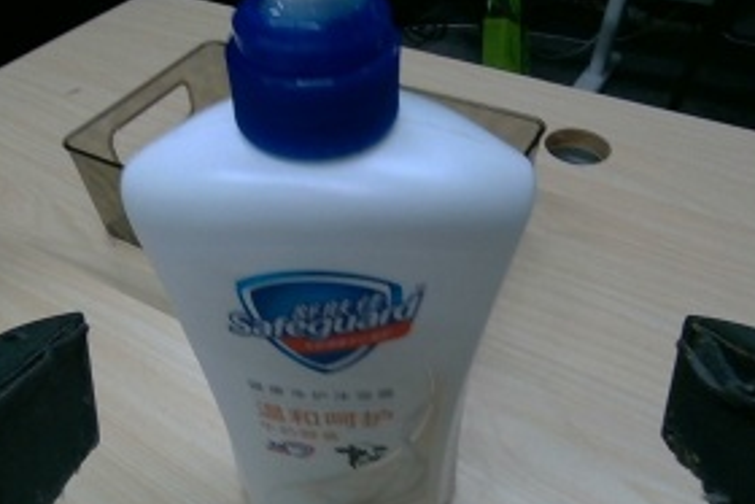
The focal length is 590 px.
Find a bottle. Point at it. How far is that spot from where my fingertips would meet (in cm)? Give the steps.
Where the fingertips would meet: pixel (371, 330), depth ≈ 11.2 cm
Bottle: pixel (327, 203), depth ≈ 12.4 cm
Forward = object depth - fingertip depth = 12.4 - 11.2 = 1.2 cm
Right of the fingertips ≈ -0.8 cm
Down from the fingertips ≈ -2.6 cm
Distance = sqrt(forward^2 + right^2 + down^2) = sqrt(1.2^2 + (-0.8)^2 + (-2.6)^2) = 3.0 cm
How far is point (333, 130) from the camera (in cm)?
11.7
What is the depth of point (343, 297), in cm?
14.1
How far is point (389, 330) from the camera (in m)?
0.151
